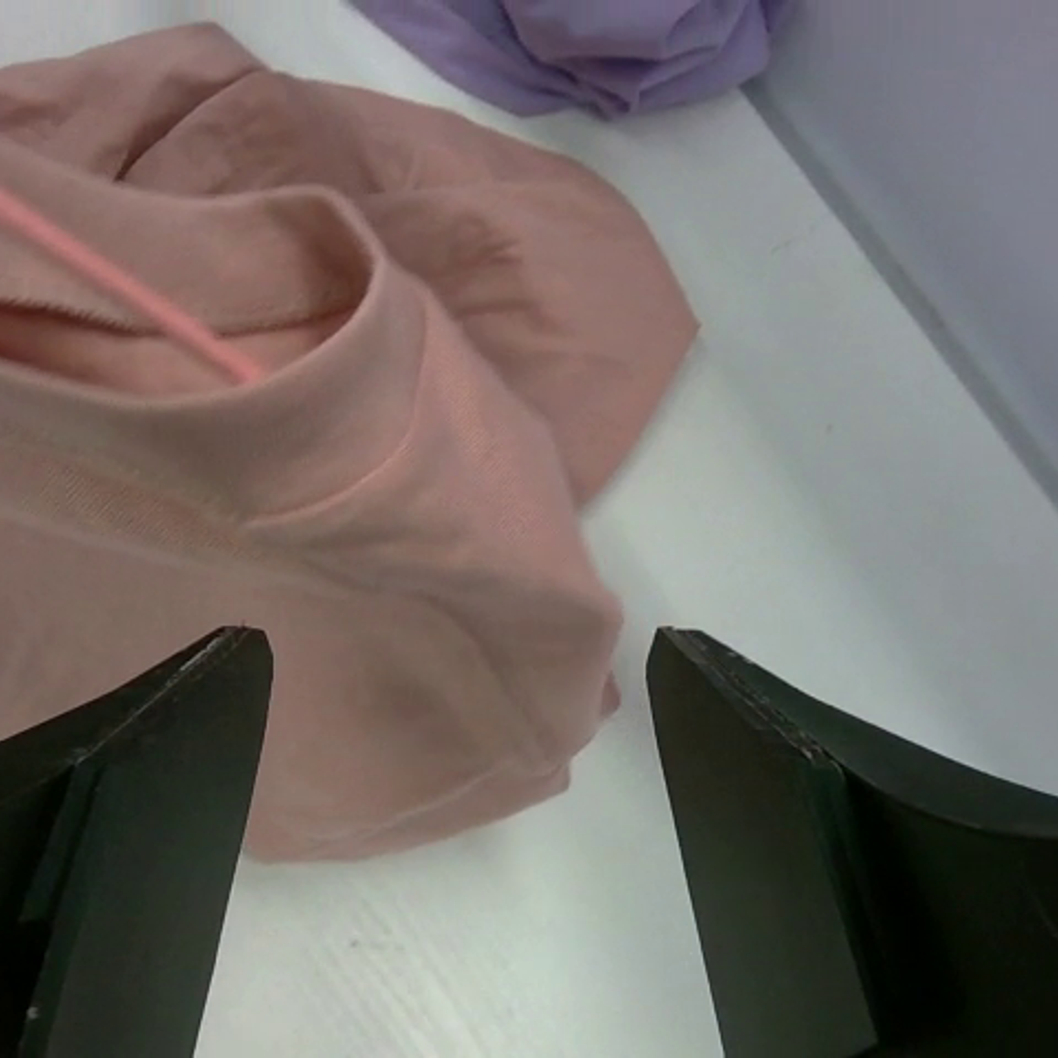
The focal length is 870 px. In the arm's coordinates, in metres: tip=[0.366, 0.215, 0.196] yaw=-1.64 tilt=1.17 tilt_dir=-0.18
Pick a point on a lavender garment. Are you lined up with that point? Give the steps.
Lavender garment: pixel (534, 56)
Where the gripper would land, going straight down: (328, 730)
Gap right in the image ≈ 0.078 m
Gap up in the image ≈ 0.308 m
Image right, in the arm's axes = (cos(yaw), sin(yaw)) = (cos(-1.64), sin(-1.64)) = (-0.069, -0.998)
Image up, in the arm's axes = (-sin(yaw), cos(yaw)) = (0.998, -0.069)
Move = gap right × image right + gap up × image up = 0.078 × (-0.069, -0.998) + 0.308 × (0.998, -0.069) = (0.302, -0.099) m
Target = tip + move = (0.366, 0.215) + (0.302, -0.099) = (0.668, 0.116) m
Distance to move = √(0.302² + (-0.099)²) = 0.318 m
Lined up (within 0.02 m)? 0.318 ≥ 0.02, so no
